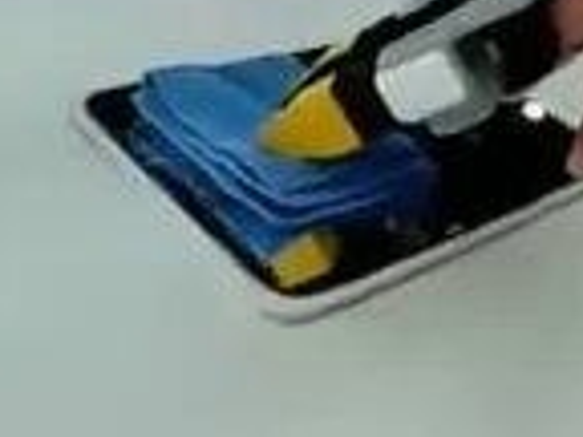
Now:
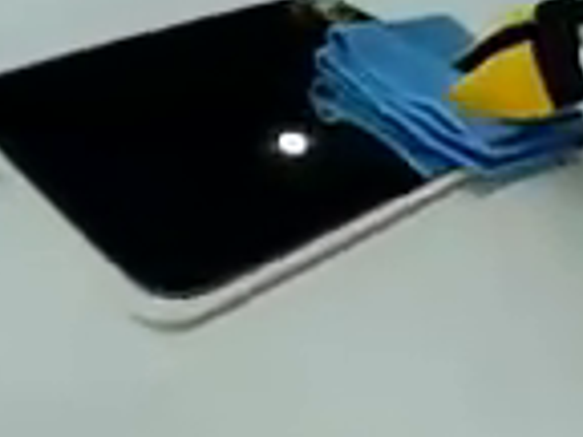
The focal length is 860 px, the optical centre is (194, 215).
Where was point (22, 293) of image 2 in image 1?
[146, 285]
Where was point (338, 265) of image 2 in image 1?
[429, 279]
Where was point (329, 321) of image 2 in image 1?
[423, 328]
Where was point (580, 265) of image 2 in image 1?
out of view
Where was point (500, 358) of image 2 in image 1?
[571, 370]
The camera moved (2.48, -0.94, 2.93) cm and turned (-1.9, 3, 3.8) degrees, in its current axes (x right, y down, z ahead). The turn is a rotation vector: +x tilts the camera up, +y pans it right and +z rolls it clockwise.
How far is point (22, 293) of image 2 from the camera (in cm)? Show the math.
In image 1: (146, 285)
Lens distortion: small
With the camera's turn undone = (146, 285) rotated by (1.9, -3, -3.8) degrees = (105, 261)
Disparity in x = 105 − 22 = 83 px
Pixels from centre = 105 − 194 = -89 px
Depth = (focal length × move right − pixels from centre × move ahead) / disparity = (860 × 2.48 − (-89) × 2.93) / 83 = (2132.8 − (-260.77)) / 83 = 2393.57 / 83 = 28.8 cm
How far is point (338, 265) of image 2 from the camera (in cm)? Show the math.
In image 1: (429, 279)
Lens distortion: too large to triangulate
Depth by eye ≈ 30.5 cm
